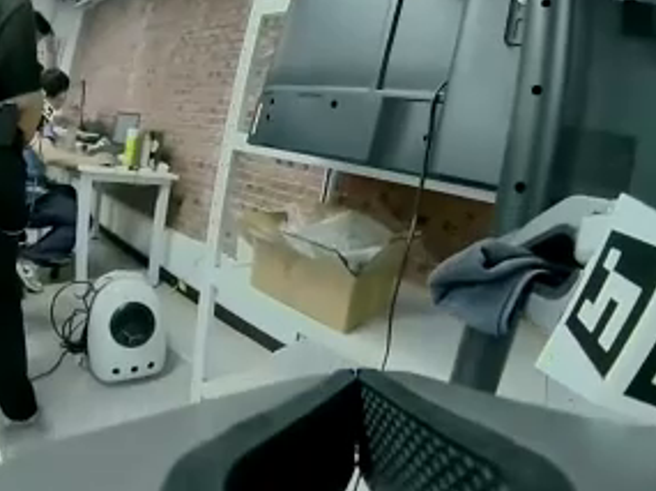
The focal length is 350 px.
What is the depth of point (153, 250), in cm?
219.6
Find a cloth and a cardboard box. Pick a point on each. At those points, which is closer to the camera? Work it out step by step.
Cloth: pixel (482, 284), depth ≈ 23.5 cm
Cardboard box: pixel (318, 284), depth ≈ 81.4 cm
Comparison: 23.5 < 81.4
Closer: cloth
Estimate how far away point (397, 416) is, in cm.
8.5
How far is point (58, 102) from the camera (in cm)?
169.0
